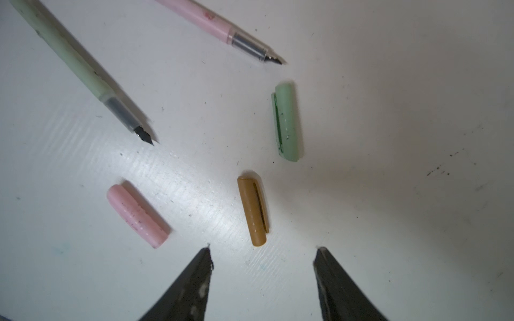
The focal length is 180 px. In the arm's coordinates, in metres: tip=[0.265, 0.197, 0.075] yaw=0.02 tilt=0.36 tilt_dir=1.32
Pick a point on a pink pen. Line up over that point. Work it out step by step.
Pink pen: at (205, 19)
Spot straight below the gripper: (254, 211)
Gap right in the picture: about -0.035 m
Gap up in the picture: about 0.138 m
Picture right, in the arm's axes = (cos(yaw), sin(yaw)) = (cos(0.02), sin(0.02)) = (1.000, 0.020)
Picture up, in the arm's axes = (-sin(yaw), cos(yaw)) = (-0.020, 1.000)
Move = gap right * picture right + gap up * picture up = -0.035 * (1.000, 0.020) + 0.138 * (-0.020, 1.000) = (-0.038, 0.137) m
Goal = tip + move = (0.265, 0.197) + (-0.038, 0.137) = (0.227, 0.334) m
Length of the move = sqrt((-0.038)^2 + 0.137^2) = 0.142 m
Lined up already (within 0.02 m)? 0.142 >= 0.02, so no
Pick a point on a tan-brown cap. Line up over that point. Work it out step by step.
Tan-brown cap: at (253, 211)
Spot straight below the gripper: (254, 211)
Gap right in the picture: about -0.001 m
Gap up in the picture: about 0.000 m
Picture right, in the arm's axes = (cos(yaw), sin(yaw)) = (cos(0.02), sin(0.02)) = (1.000, 0.020)
Picture up, in the arm's axes = (-sin(yaw), cos(yaw)) = (-0.020, 1.000)
Move = gap right * picture right + gap up * picture up = -0.001 * (1.000, 0.020) + 0.000 * (-0.020, 1.000) = (-0.001, 0.000) m
Goal = tip + move = (0.265, 0.197) + (-0.001, 0.000) = (0.264, 0.197) m
Length of the move = sqrt((-0.001)^2 + 0.000^2) = 0.001 m
Lined up already (within 0.02 m)? 0.001 < 0.02, so yes
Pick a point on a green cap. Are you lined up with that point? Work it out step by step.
Green cap: at (288, 122)
Spot straight below the gripper: (254, 211)
Gap right in the picture: about 0.026 m
Gap up in the picture: about 0.068 m
Picture right, in the arm's axes = (cos(yaw), sin(yaw)) = (cos(0.02), sin(0.02)) = (1.000, 0.020)
Picture up, in the arm's axes = (-sin(yaw), cos(yaw)) = (-0.020, 1.000)
Move = gap right * picture right + gap up * picture up = 0.026 * (1.000, 0.020) + 0.068 * (-0.020, 1.000) = (0.025, 0.069) m
Goal = tip + move = (0.265, 0.197) + (0.025, 0.069) = (0.290, 0.266) m
Length of the move = sqrt(0.025^2 + 0.069^2) = 0.073 m
Lined up (within 0.02 m)? 0.073 >= 0.02, so no
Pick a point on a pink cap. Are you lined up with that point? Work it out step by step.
Pink cap: at (138, 215)
Spot straight below the gripper: (254, 211)
Gap right in the picture: about -0.093 m
Gap up in the picture: about 0.000 m
Picture right, in the arm's axes = (cos(yaw), sin(yaw)) = (cos(0.02), sin(0.02)) = (1.000, 0.020)
Picture up, in the arm's axes = (-sin(yaw), cos(yaw)) = (-0.020, 1.000)
Move = gap right * picture right + gap up * picture up = -0.093 * (1.000, 0.020) + 0.000 * (-0.020, 1.000) = (-0.093, -0.002) m
Goal = tip + move = (0.265, 0.197) + (-0.093, -0.002) = (0.172, 0.195) m
Length of the move = sqrt((-0.093)^2 + (-0.002)^2) = 0.093 m
Lined up (within 0.02 m)? 0.093 >= 0.02, so no
